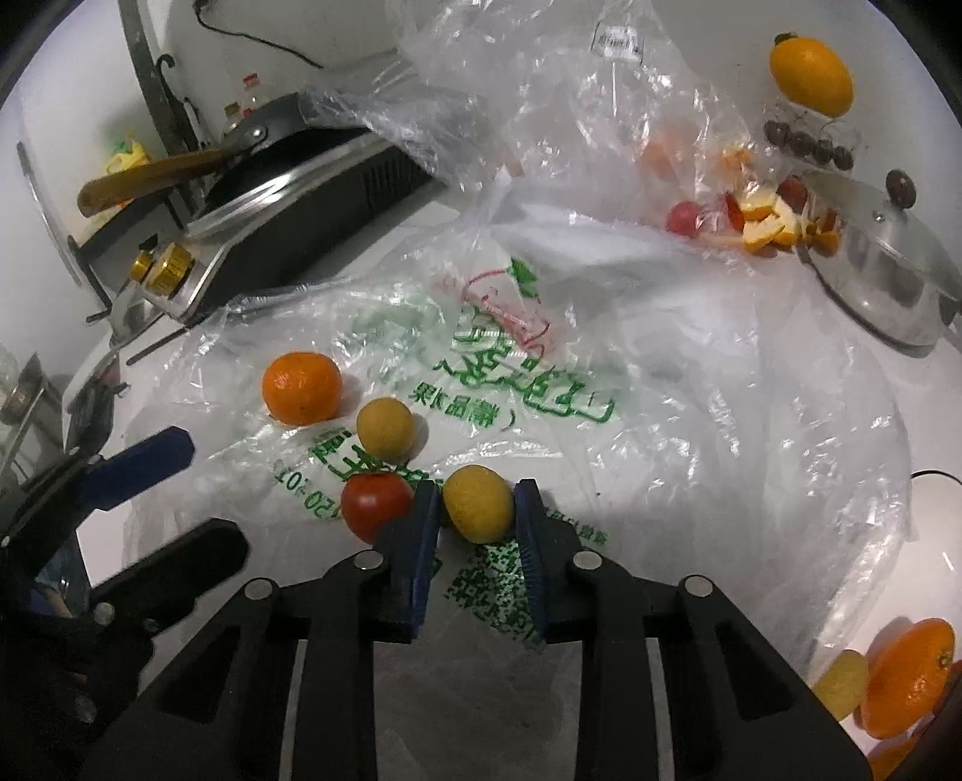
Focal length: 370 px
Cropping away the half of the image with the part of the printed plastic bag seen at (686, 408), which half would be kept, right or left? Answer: Left.
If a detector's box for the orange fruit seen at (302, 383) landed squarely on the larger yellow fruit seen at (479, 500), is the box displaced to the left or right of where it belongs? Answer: Right.
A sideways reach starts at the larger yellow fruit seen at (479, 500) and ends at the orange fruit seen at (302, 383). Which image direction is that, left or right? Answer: Left.
